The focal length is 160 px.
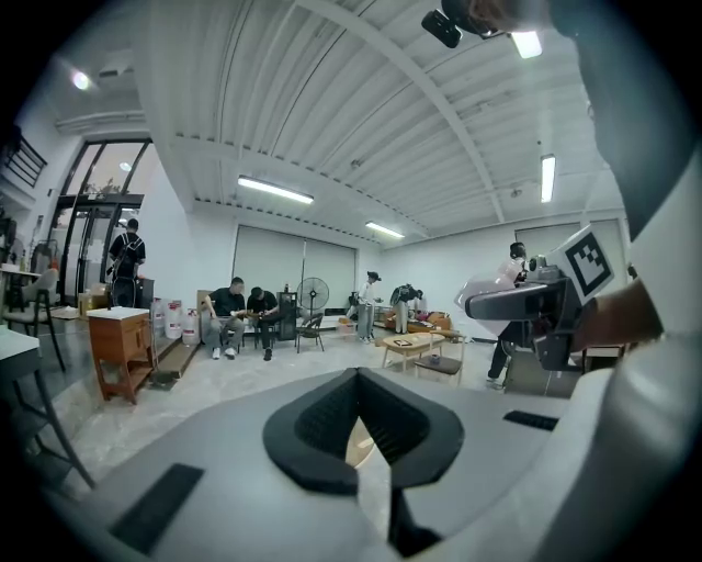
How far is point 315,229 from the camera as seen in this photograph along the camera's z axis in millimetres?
4258

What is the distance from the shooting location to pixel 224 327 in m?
2.12

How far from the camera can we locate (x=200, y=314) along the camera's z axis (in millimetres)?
2333

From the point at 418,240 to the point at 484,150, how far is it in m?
3.08

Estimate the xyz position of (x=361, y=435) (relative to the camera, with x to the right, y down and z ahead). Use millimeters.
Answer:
(55, 1066, 907)

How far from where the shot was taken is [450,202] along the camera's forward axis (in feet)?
8.89

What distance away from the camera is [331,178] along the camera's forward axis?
236.4 centimetres

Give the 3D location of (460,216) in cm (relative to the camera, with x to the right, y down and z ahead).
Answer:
(236.2, -144.8, 316.4)

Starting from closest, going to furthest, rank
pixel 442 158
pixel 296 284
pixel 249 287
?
pixel 442 158
pixel 249 287
pixel 296 284

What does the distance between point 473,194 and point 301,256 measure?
159.14 inches

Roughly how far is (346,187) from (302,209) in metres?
1.30

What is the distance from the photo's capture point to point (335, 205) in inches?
127.02

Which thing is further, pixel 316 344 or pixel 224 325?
pixel 316 344

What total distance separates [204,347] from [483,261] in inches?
226.96

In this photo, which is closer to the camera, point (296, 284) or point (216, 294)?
point (216, 294)

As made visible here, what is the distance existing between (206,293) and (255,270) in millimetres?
1207

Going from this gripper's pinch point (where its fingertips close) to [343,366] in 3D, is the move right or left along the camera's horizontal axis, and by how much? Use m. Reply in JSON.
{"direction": "left", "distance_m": 0.144}

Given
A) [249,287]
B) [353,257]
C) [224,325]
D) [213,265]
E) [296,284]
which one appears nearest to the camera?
[224,325]

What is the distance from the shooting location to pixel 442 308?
3.84m

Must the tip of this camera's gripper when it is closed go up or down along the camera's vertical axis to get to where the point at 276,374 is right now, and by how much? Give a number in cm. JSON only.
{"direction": "down", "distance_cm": 107.3}

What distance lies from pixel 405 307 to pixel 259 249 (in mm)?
3836

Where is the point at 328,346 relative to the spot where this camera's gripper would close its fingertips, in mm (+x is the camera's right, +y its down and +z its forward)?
(-495, 1205, 2984)

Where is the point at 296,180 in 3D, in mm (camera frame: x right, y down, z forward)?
(-856, -1534, 2201)

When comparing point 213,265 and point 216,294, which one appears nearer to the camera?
point 216,294

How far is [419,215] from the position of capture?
132.67 inches

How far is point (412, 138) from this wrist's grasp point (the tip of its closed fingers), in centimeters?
235.9

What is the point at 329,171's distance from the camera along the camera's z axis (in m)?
2.23
